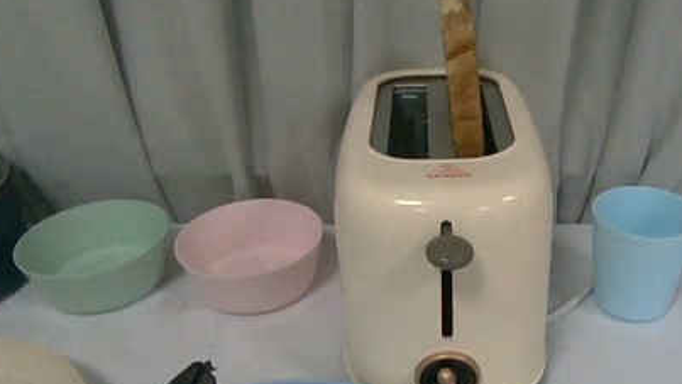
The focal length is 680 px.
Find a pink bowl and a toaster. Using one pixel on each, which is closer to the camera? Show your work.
Pink bowl: at (247, 252), depth ≈ 59.5 cm
Toaster: at (444, 235), depth ≈ 35.7 cm
Comparison: 35.7 < 59.5
Closer: toaster
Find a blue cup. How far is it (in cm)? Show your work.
Pixel: (628, 247)
Opposite edges: (646, 186), (646, 320)
Span in pixels = 320 - 186 = 134 px
Physical span ≈ 10.2 cm
Distance = focal length * physical span / span in pixels = 680 * 10.2 / 134 = 51.8 cm
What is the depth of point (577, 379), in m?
0.461
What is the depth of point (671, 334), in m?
0.499
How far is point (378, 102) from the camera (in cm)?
47.7
